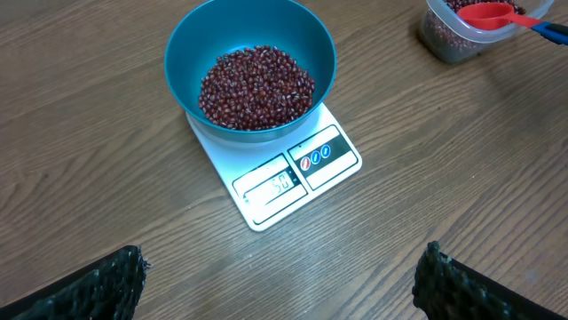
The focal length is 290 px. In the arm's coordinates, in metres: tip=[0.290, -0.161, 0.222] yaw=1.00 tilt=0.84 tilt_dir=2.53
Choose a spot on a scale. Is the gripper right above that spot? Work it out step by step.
Scale: at (279, 172)
Where the gripper would land: (274, 273)
Offset right in the picture ≈ 0.002 m
Offset up in the picture ≈ 0.106 m
Picture right, in the arm's axes = (cos(yaw), sin(yaw)) = (cos(1.00), sin(1.00)) = (0.540, 0.841)
Picture up, in the arm's axes = (-sin(yaw), cos(yaw)) = (-0.841, 0.540)
Move = offset right × picture right + offset up × picture up = 0.002 × (0.540, 0.841) + 0.106 × (-0.841, 0.540) = (-0.088, 0.059) m
New position = tip + move = (0.290, -0.161) + (-0.088, 0.059) = (0.202, -0.102) m
Distance to move = √((-0.088)² + 0.059²) = 0.106 m
Lined up (within 0.02 m)? 0.106 ≥ 0.02, so no
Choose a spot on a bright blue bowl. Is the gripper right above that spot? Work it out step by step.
Bright blue bowl: at (229, 25)
Where the gripper would land: (274, 273)
Offset right in the picture ≈ -0.060 m
Offset up in the picture ≈ 0.263 m
Picture right, in the arm's axes = (cos(yaw), sin(yaw)) = (cos(1.00), sin(1.00)) = (0.540, 0.841)
Picture up, in the arm's axes = (-sin(yaw), cos(yaw)) = (-0.841, 0.540)
Move = offset right × picture right + offset up × picture up = -0.060 × (0.540, 0.841) + 0.263 × (-0.841, 0.540) = (-0.254, 0.092) m
New position = tip + move = (0.290, -0.161) + (-0.254, 0.092) = (0.036, -0.069) m
Distance to move = √((-0.254)² + 0.092²) = 0.270 m
Lined up (within 0.02 m)? 0.270 ≥ 0.02, so no
